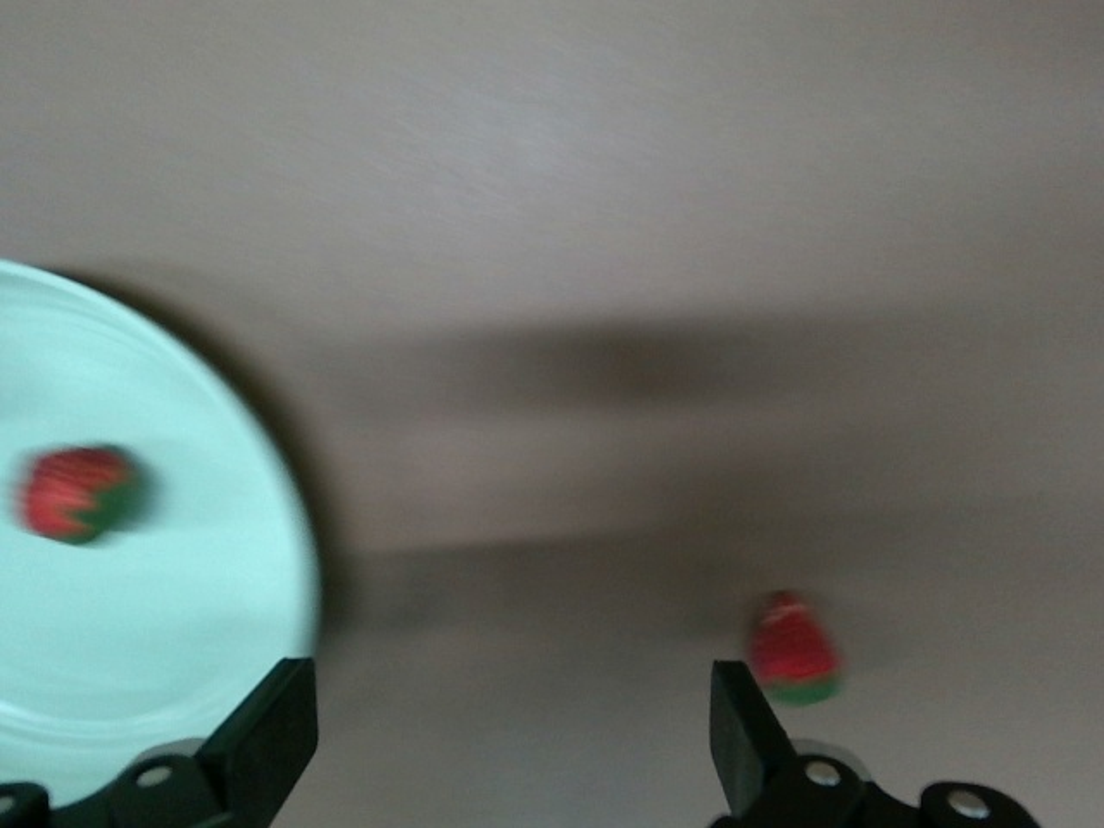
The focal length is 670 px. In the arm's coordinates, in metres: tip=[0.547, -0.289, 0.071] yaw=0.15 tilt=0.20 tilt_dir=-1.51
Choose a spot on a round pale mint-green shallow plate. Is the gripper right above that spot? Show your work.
Round pale mint-green shallow plate: pixel (140, 633)
Spot straight below the gripper: (531, 535)
Offset right in the image ≈ -0.146 m
Offset up in the image ≈ -0.037 m
Image right, in the arm's axes = (cos(yaw), sin(yaw)) = (cos(0.15), sin(0.15)) = (0.989, 0.149)
Image up, in the arm's axes = (-sin(yaw), cos(yaw)) = (-0.149, 0.989)
Move = offset right * image right + offset up * image up = -0.146 * (0.989, 0.149) + (-0.037) * (-0.149, 0.989) = (-0.139, -0.058) m
Target = tip + move = (0.547, -0.289) + (-0.139, -0.058) = (0.408, -0.347) m
Length of the move = sqrt((-0.139)^2 + (-0.058)^2) = 0.151 m
Lined up (within 0.02 m)? 0.151 >= 0.02, so no
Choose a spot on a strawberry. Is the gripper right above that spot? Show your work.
Strawberry: pixel (78, 490)
Spot straight below the gripper: (531, 535)
Offset right in the image ≈ -0.140 m
Offset up in the image ≈ 0.029 m
Image right, in the arm's axes = (cos(yaw), sin(yaw)) = (cos(0.15), sin(0.15)) = (0.989, 0.149)
Image up, in the arm's axes = (-sin(yaw), cos(yaw)) = (-0.149, 0.989)
Move = offset right * image right + offset up * image up = -0.140 * (0.989, 0.149) + 0.029 * (-0.149, 0.989) = (-0.143, 0.008) m
Target = tip + move = (0.547, -0.289) + (-0.143, 0.008) = (0.404, -0.281) m
Length of the move = sqrt((-0.143)^2 + 0.008^2) = 0.143 m
Lined up (within 0.02 m)? 0.143 >= 0.02, so no
